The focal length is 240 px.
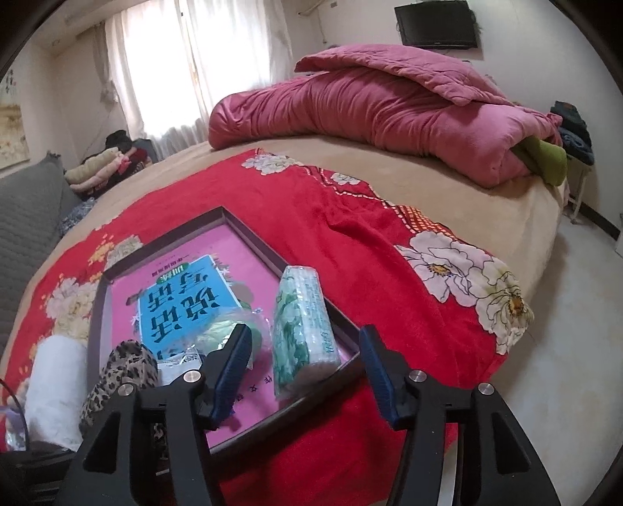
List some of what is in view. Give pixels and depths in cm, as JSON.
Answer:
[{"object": "bunched pink quilt", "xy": [389, 109], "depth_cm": 43.1}, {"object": "green tissue pack", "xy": [302, 323], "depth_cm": 13.0}]

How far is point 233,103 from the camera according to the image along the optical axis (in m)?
0.889

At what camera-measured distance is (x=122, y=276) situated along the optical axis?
11.19 inches

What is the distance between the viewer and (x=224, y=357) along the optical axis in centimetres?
8.7

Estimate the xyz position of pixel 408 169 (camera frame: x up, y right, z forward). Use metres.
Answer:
(0.189, 0.197, 0.413)

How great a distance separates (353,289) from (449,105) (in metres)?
0.409

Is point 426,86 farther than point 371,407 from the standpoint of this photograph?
Yes

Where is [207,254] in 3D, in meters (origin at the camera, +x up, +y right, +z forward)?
(0.016, -0.131, 0.297)

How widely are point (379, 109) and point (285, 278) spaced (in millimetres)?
514

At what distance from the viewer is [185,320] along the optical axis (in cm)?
21.4

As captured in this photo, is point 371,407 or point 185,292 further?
point 185,292

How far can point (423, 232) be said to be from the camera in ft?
0.835

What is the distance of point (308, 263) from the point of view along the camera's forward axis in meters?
0.243

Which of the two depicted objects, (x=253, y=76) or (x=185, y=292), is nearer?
(x=185, y=292)

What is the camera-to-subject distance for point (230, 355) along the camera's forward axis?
8.9 cm

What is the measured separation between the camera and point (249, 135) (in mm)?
914

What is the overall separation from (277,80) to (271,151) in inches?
103.43

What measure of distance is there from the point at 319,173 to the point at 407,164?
0.188 metres
